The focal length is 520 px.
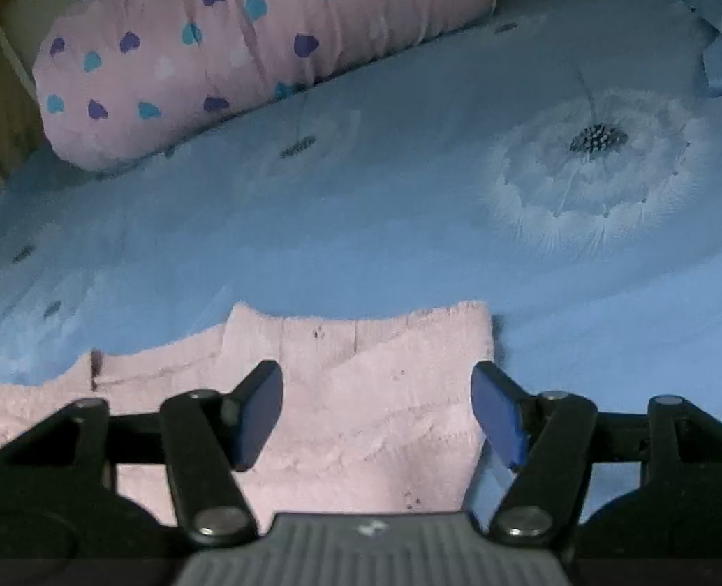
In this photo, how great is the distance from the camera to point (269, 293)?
1.215 ft

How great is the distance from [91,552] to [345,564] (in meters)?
0.029

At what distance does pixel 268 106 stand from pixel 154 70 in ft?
0.659

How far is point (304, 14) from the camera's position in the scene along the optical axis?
0.666 meters

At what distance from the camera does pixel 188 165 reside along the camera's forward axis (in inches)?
29.23

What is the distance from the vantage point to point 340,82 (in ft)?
2.430

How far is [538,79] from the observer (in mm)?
461

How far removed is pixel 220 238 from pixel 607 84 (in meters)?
0.383

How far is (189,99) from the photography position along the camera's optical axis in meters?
0.769

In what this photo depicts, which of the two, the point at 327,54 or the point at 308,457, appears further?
the point at 327,54

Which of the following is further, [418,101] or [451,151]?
[418,101]

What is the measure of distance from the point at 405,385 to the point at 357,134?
0.374 metres

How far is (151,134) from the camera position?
82.3cm

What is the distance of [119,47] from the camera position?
2.389ft

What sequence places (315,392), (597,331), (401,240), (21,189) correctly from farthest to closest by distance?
(21,189), (401,240), (315,392), (597,331)

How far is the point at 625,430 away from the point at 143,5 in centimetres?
90.2

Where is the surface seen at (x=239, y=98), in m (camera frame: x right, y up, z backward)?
(-0.197, 0.310, -0.777)

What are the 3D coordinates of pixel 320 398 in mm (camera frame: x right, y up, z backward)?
(-21, -54, -260)

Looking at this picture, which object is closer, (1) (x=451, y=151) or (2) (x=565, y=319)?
(2) (x=565, y=319)

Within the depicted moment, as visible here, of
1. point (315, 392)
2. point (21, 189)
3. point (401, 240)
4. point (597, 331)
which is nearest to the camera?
point (597, 331)

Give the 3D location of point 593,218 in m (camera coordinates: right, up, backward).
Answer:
(0.135, 0.042, -0.280)

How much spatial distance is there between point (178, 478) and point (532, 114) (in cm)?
42.2

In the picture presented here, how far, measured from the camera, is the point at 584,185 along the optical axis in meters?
0.307
